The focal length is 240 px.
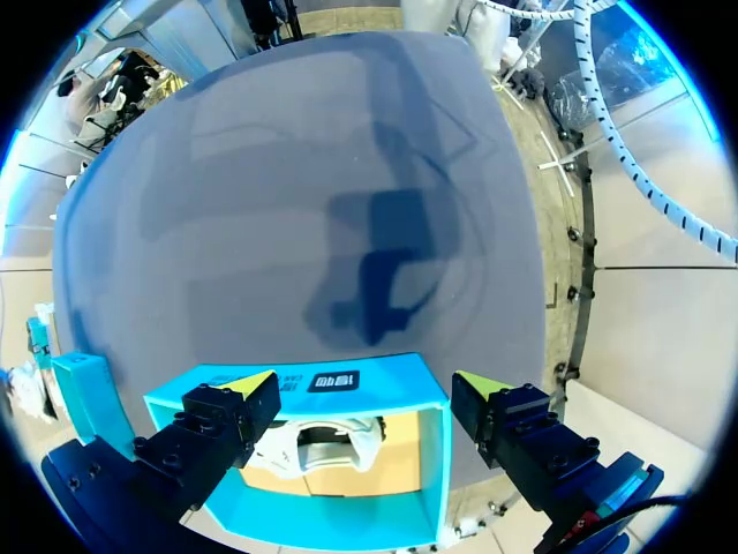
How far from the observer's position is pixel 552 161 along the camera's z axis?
108.7cm

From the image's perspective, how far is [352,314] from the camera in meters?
0.33

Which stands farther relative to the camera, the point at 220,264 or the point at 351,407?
the point at 220,264

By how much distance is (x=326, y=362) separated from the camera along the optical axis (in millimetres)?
324

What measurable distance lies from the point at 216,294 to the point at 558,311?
5.210 ft

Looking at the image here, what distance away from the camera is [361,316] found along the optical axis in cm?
32.9

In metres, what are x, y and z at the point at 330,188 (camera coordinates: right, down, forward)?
(-0.052, -0.133, 0.325)

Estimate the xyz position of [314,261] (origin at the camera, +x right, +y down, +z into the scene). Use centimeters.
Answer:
(-7.2, -2.9, 32.7)

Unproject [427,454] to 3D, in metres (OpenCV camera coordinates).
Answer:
(0.084, 0.240, 0.273)

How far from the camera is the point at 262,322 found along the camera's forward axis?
1.079ft

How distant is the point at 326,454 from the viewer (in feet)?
0.83

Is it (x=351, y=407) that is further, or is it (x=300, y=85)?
(x=300, y=85)

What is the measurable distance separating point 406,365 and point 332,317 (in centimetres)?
11.7

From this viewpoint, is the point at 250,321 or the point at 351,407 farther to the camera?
the point at 250,321

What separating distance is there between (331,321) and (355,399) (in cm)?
13.4

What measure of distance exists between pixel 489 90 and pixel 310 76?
343mm

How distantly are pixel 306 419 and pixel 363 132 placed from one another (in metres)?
0.38

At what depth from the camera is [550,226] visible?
1105 mm

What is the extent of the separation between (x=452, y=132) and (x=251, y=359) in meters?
0.48

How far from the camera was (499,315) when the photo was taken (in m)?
0.33

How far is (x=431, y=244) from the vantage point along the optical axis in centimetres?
32.7
